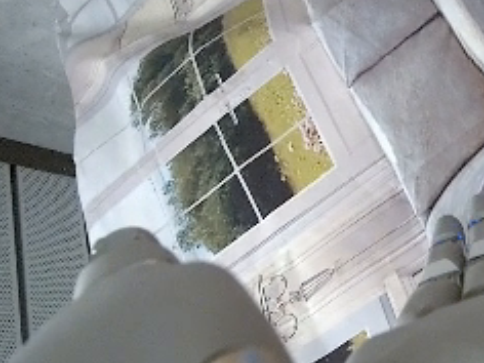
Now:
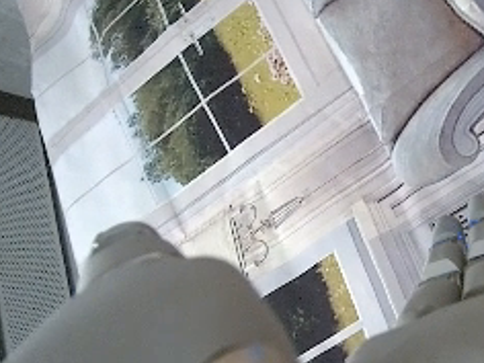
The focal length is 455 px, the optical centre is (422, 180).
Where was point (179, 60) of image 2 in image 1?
[214, 129]
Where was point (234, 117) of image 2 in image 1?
[267, 186]
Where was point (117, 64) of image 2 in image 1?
[155, 132]
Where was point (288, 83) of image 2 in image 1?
[320, 151]
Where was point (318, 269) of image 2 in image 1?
[350, 347]
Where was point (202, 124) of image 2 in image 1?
[234, 192]
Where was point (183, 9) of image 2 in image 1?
[220, 79]
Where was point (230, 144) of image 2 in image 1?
[262, 213]
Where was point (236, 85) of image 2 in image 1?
[270, 153]
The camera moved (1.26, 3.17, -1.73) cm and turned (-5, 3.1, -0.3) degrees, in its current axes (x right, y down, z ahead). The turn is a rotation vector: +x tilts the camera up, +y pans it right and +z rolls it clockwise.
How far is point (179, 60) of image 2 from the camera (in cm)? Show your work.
Match in image 1: (214, 129)
Lens distortion: small, but non-square pixels can throw off triangulation
Depth by eye ≈ 63.4 cm
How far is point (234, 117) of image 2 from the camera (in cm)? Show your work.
Match in image 1: (267, 186)
Lens distortion: small, but non-square pixels can throw off triangulation
Depth by eye ≈ 61.6 cm
